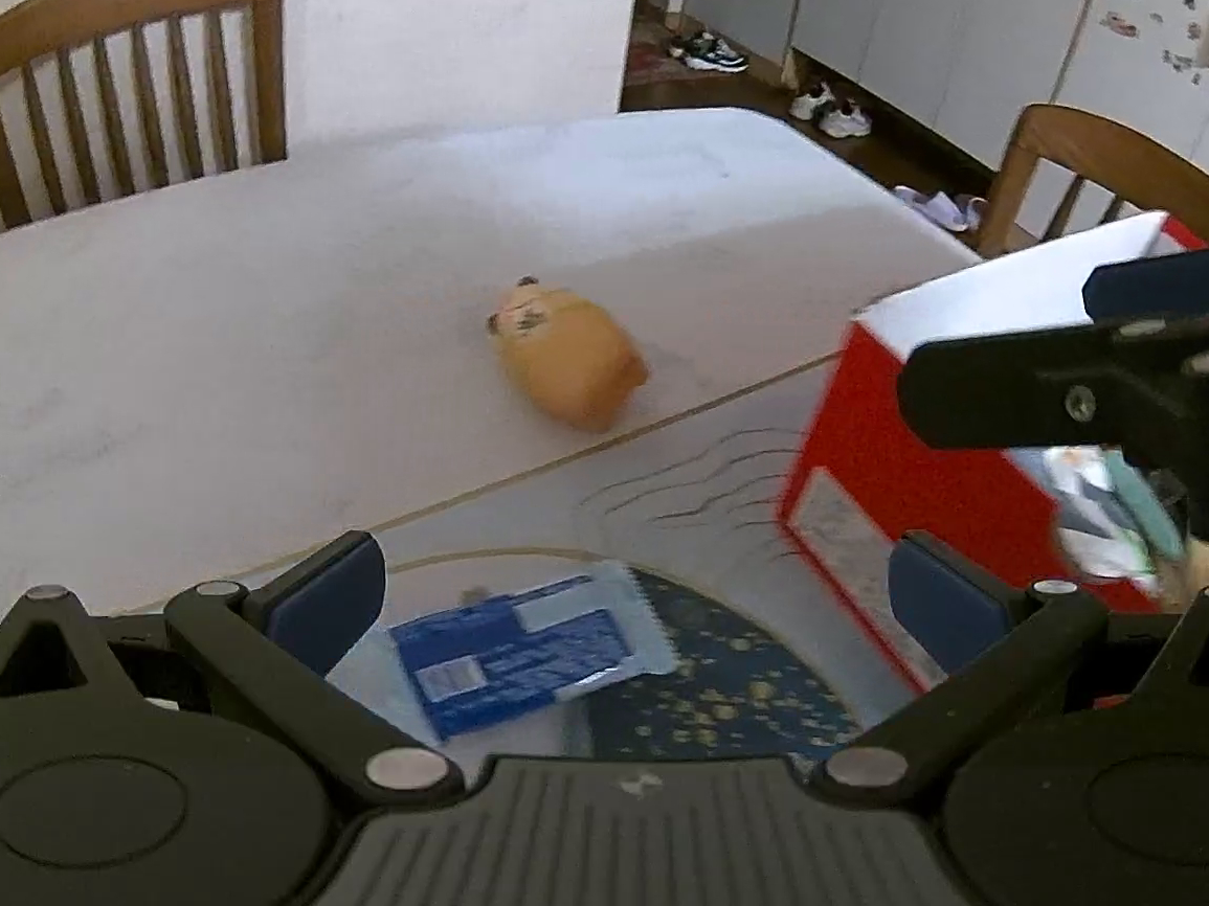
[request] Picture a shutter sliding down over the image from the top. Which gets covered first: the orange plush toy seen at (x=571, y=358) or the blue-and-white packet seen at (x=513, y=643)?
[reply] The orange plush toy
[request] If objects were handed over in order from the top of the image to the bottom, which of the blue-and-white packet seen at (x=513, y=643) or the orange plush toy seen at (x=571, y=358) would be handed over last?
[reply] The blue-and-white packet
